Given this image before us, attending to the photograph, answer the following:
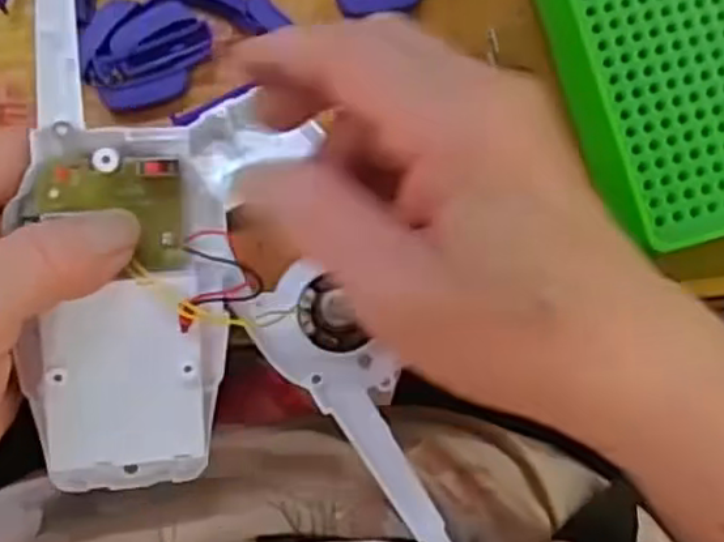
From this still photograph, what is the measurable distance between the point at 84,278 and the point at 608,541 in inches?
8.37

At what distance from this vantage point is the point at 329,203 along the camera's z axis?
22.3 cm

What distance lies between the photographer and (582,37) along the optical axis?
299 mm

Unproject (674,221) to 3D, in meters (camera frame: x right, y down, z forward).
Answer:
(0.115, -0.018, 0.321)

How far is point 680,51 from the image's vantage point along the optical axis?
0.331 m

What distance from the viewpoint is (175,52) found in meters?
0.314

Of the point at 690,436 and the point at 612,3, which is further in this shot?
the point at 612,3

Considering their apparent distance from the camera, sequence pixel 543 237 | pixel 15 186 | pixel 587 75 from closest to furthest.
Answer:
pixel 543 237, pixel 15 186, pixel 587 75

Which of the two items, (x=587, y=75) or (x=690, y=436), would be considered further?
(x=587, y=75)

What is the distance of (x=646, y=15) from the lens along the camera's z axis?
33.1cm

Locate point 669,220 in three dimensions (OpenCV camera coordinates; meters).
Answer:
(0.113, -0.019, 0.322)

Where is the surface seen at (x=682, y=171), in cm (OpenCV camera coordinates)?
(11.9, -3.7, 32.5)

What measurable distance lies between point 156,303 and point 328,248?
0.062 m

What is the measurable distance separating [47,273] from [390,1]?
0.564 feet

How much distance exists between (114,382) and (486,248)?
0.118 meters

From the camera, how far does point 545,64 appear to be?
33.2cm

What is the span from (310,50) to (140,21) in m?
0.108

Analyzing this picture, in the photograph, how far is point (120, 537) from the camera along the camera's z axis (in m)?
0.286

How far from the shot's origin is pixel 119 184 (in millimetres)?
259

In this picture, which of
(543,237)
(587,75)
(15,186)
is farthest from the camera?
(587,75)

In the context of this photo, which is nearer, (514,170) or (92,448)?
(514,170)

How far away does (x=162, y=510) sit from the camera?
11.65 inches
